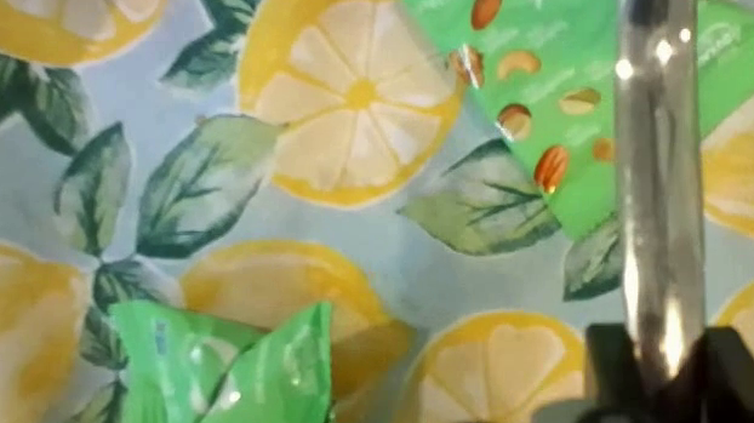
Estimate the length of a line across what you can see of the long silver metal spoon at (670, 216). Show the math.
Real size ~ 1.5 cm
Opposite edges: (621, 218), (702, 215)
Size in pixels = sqrt((702 - 621)**2 + (218 - 215)**2) = 81 px
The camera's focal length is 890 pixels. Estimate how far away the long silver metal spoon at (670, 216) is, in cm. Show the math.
Distance from the camera = focal length * real size / size in pixels = 890 * 1.5 / 81 = 16.5 cm
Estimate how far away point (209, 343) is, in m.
0.26
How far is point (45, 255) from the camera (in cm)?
29.1
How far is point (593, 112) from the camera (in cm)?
27.5
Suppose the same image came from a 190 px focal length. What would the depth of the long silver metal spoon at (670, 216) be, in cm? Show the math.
Distance from the camera = focal length * real size / size in pixels = 190 * 1.5 / 81 = 3.5 cm
